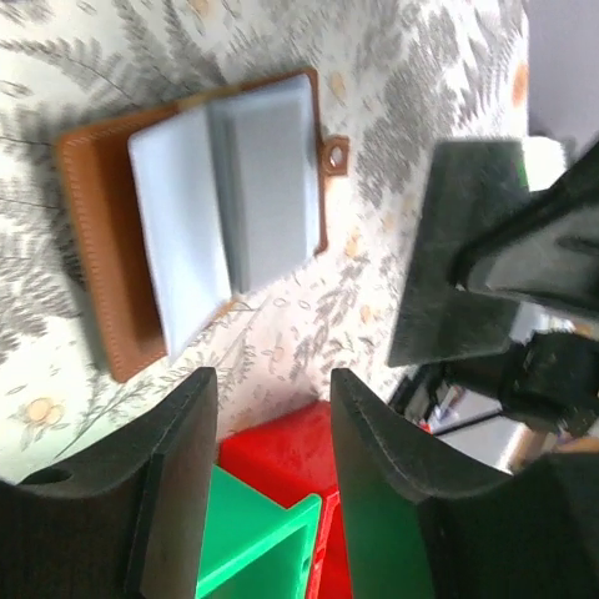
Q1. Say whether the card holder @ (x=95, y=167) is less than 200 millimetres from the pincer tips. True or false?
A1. True.

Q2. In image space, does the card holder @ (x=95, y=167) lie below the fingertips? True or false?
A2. False.

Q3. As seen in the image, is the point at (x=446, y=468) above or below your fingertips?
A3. Below.

